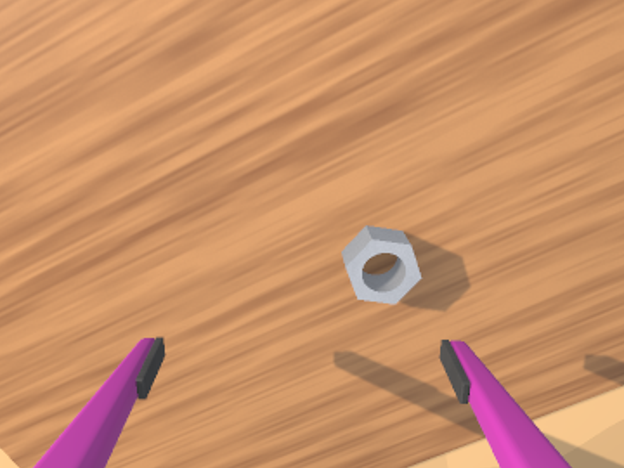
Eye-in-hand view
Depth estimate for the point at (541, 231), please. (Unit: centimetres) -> 19.4 cm.
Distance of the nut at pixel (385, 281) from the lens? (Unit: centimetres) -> 19.2 cm, roughly.
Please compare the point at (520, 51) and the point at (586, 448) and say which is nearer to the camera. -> the point at (520, 51)
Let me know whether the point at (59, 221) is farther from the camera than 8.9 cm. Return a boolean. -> true
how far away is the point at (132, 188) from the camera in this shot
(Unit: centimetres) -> It's 17.6 cm away.
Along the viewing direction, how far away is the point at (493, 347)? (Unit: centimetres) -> Its depth is about 21.6 cm.
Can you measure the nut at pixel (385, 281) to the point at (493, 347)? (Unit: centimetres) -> roughly 6.3 cm
